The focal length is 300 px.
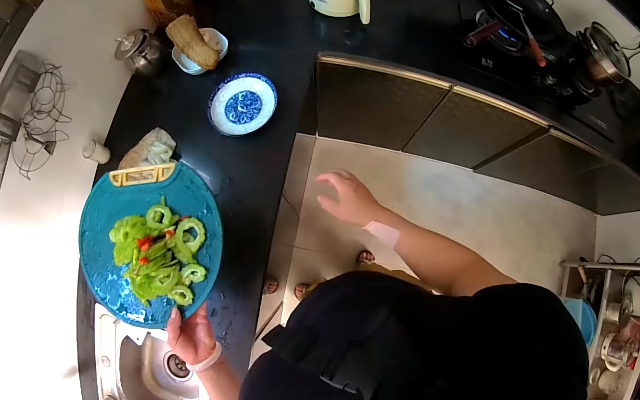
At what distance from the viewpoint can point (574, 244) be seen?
4.096 feet

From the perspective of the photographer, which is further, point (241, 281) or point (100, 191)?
point (241, 281)

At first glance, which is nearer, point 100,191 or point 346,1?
point 100,191

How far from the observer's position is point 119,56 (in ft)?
2.06

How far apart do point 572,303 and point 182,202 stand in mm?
1720

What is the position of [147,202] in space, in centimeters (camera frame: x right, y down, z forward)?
(-28.1, -0.3, 42.4)

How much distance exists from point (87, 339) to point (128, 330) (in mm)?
185

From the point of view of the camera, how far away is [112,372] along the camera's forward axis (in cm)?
57.6

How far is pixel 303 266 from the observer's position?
4.241ft

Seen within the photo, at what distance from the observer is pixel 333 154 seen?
1.40 meters

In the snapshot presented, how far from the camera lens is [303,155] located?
54.46 inches

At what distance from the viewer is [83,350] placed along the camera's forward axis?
573mm

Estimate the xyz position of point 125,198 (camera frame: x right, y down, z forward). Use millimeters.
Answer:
(-328, -11, 423)

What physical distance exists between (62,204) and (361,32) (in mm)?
975

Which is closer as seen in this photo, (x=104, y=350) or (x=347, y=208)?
(x=347, y=208)

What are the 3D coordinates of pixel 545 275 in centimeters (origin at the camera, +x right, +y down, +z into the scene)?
(122.1, 36.8, 121.3)

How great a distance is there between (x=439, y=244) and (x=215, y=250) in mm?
334

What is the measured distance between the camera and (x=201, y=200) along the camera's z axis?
0.42 metres

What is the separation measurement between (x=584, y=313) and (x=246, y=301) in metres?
1.55

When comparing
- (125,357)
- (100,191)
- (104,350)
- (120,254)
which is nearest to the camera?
(120,254)

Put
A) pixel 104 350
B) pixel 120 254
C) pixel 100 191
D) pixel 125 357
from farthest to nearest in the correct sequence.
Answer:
1. pixel 125 357
2. pixel 104 350
3. pixel 100 191
4. pixel 120 254

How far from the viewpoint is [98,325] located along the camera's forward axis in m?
0.60

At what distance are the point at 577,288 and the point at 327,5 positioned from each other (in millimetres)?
1768
